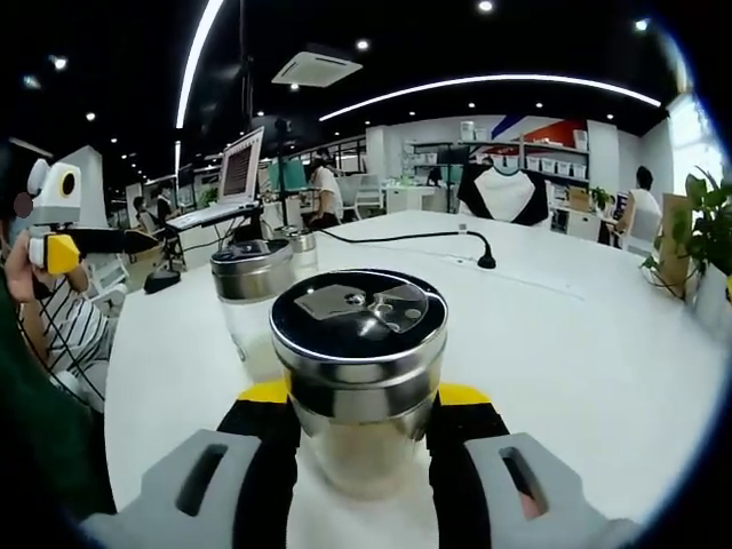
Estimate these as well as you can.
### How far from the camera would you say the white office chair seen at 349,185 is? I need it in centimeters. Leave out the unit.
258.6

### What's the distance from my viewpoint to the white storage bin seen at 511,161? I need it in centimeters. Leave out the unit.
374.1

